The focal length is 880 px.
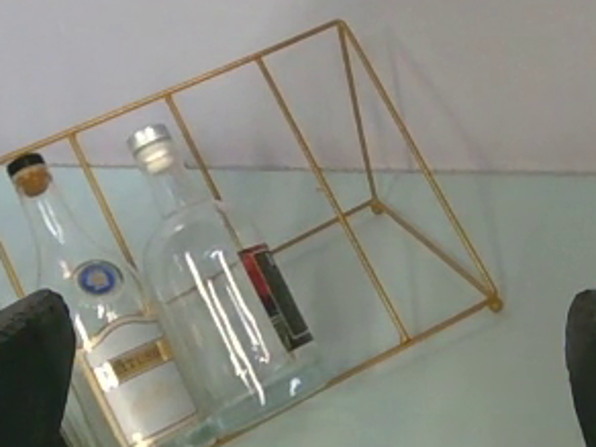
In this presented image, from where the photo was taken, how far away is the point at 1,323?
0.414 feet

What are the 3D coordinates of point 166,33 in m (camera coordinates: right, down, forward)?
(-0.144, -0.208, 0.963)

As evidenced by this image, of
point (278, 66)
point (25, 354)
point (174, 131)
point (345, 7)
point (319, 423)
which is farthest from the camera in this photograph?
point (174, 131)

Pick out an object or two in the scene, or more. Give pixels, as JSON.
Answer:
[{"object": "rack", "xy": [139, 103]}]

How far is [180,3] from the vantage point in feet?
3.06

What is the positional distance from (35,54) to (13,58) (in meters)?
0.04

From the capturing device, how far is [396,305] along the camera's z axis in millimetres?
775

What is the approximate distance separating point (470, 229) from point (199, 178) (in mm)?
341

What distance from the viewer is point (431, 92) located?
896 millimetres

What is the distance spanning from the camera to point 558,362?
67.8cm

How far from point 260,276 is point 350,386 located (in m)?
0.14

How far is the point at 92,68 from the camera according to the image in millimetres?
1028

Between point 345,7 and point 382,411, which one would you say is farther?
point 345,7

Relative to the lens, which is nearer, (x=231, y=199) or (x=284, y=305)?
(x=284, y=305)

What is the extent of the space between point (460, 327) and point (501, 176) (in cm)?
22.1

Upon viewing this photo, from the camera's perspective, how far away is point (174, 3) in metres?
0.93

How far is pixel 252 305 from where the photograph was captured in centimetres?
62.9

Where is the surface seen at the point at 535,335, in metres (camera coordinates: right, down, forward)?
(0.192, 0.090, 0.707)
